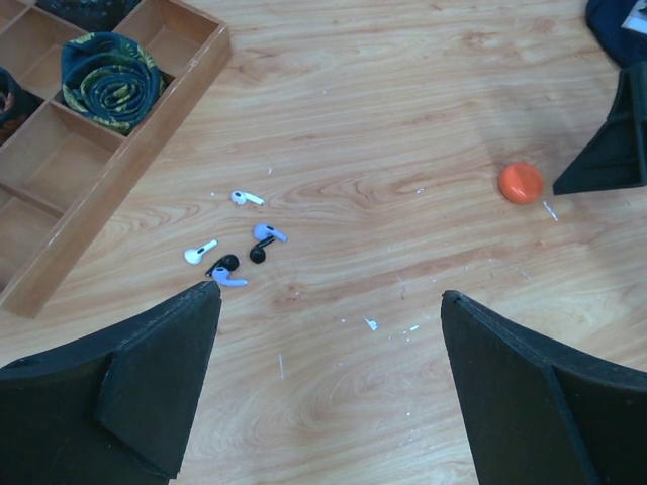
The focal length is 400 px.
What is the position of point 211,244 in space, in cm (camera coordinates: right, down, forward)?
(-11.4, -0.2, 38.0)

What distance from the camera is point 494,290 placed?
16.09 inches

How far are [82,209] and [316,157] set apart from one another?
0.759ft

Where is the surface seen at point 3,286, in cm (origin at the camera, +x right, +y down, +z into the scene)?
(-28.8, 3.6, 34.4)

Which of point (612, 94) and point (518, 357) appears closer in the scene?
point (518, 357)

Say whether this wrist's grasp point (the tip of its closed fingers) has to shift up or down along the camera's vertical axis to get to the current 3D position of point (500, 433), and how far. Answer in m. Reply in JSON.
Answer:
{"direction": "down", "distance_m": 0.027}

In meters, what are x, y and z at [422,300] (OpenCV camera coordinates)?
(0.092, 0.054, 0.395)

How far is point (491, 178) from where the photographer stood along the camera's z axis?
1.495 feet

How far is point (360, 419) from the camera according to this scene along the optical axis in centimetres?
35.0

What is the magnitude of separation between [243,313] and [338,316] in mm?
89

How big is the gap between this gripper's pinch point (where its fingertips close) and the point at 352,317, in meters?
0.237

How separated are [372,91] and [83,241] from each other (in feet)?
1.157

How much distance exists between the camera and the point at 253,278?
1.246ft

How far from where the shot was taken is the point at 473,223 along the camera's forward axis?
0.432 m

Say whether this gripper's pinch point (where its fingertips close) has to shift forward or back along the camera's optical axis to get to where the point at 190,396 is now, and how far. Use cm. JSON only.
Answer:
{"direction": "back", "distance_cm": 2.8}

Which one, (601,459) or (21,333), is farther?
(21,333)

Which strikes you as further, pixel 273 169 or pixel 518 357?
pixel 273 169

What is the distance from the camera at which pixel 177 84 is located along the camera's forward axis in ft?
1.264

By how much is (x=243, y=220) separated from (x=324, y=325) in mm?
132

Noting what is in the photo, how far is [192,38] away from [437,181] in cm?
32.8

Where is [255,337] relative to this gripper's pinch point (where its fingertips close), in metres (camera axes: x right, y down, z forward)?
(-0.068, 0.066, 0.212)

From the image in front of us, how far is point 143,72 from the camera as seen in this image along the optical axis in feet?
1.238

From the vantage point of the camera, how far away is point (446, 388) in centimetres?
36.8

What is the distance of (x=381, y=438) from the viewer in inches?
13.65

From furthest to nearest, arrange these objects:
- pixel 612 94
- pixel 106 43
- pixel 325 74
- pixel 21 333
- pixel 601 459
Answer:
1. pixel 612 94
2. pixel 325 74
3. pixel 106 43
4. pixel 21 333
5. pixel 601 459

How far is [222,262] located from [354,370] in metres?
0.159

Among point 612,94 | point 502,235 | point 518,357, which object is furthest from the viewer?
point 612,94
